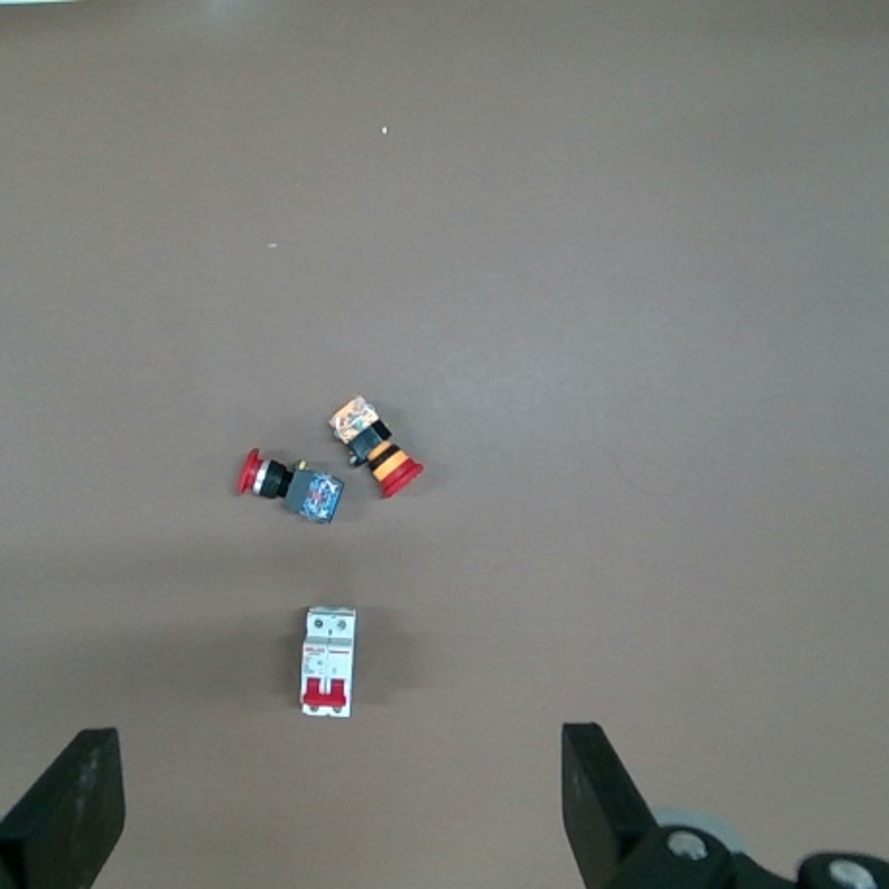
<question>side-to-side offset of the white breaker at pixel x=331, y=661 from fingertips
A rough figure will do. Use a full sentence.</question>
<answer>Centering the tool tip on the white breaker at pixel x=331, y=661 calls for a sideways translation of 3 cm left.</answer>
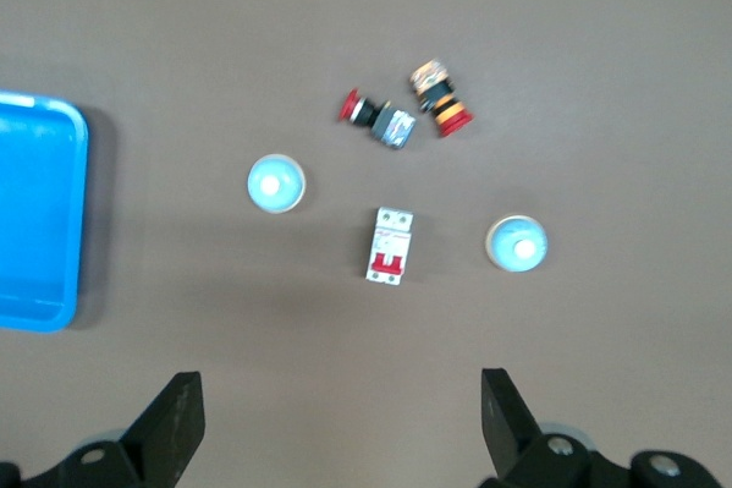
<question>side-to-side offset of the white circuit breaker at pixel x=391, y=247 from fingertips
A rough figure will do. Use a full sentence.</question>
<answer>Centering the tool tip on the white circuit breaker at pixel x=391, y=247 calls for a sideways translation of 3 cm right.</answer>
